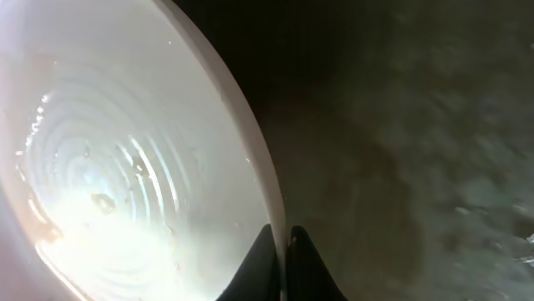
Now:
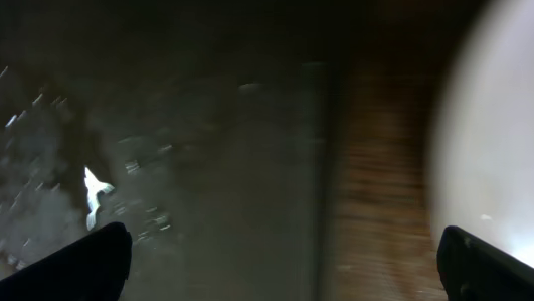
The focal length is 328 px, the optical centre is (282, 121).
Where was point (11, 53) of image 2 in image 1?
[275, 86]
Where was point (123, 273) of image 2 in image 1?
on the gripper
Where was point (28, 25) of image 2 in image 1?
[309, 54]
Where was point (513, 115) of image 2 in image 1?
out of view
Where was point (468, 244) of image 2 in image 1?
on the gripper
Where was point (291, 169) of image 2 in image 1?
out of view
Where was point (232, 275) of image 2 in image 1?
out of view
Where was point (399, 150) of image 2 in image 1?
out of view
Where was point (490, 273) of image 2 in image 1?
on the gripper
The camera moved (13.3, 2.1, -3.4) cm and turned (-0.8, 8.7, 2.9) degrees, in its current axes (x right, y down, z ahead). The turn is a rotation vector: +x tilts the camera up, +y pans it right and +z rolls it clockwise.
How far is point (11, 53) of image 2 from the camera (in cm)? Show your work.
Same point in image 1: (275, 86)
Lens distortion: small
With the camera's turn undone = (275, 86) rotated by (0.8, -8.7, -2.9) degrees = (223, 82)
Shift in x = 223 - 11 = 212 px
Pixels from centre = 223 - 282 = -59 px
Depth = (focal length · move right - pixels from centre · move ahead) / shift = (328 · 13.3 - (-59) · (-3.4)) / 212 = (4362.4 - 200.6) / 212 = 4161.8 / 212 = 19.6 cm
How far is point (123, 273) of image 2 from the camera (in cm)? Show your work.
Same point in image 1: it moves with the camera, so can't triangulate
Estimated depth ≈ 9.2 cm
